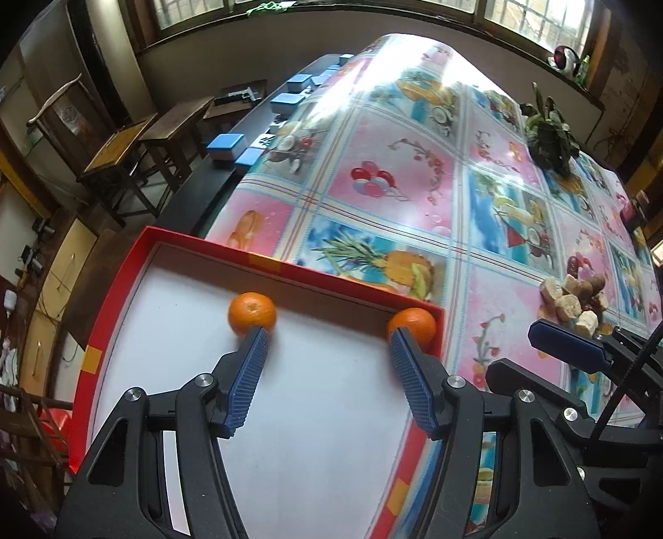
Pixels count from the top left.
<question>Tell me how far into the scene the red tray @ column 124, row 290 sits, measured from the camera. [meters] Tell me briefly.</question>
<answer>Roughly 0.174 meters from the viewpoint.</answer>
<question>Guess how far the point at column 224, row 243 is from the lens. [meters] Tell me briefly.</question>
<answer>I'd say 0.214 meters.</answer>
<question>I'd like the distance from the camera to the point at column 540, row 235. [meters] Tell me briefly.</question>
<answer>Somewhere near 0.228 meters.</answer>
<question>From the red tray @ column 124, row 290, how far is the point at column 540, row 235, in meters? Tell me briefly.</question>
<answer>~0.442 meters</answer>
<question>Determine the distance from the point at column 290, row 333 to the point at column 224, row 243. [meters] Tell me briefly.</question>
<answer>approx 0.102 meters</answer>
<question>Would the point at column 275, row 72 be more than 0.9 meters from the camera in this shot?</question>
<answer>Yes.</answer>
